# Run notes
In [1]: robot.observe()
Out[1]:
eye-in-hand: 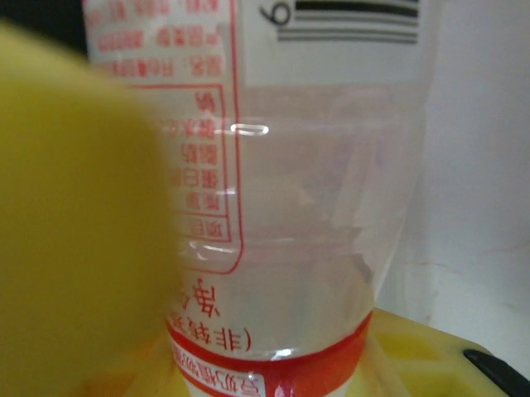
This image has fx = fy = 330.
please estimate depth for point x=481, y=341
7.4 inches.
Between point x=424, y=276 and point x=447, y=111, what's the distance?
4.3 inches.
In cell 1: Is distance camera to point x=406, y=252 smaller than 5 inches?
No.
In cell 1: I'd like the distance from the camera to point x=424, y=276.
8.3 inches.
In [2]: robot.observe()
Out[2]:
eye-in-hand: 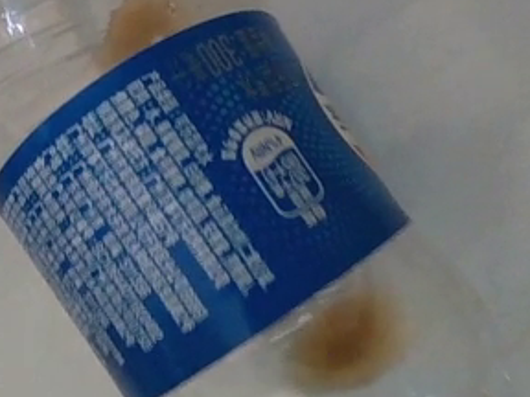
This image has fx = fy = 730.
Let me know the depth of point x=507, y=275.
5.7 inches.
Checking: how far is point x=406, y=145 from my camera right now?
5.9 inches.
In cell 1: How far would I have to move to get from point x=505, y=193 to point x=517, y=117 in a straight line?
1.8 inches.
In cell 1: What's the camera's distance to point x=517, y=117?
7.4 inches.
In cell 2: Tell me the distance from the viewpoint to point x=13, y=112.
6.7 inches.
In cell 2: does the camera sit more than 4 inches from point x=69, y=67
Yes.
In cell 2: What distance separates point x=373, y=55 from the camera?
5.9 inches.
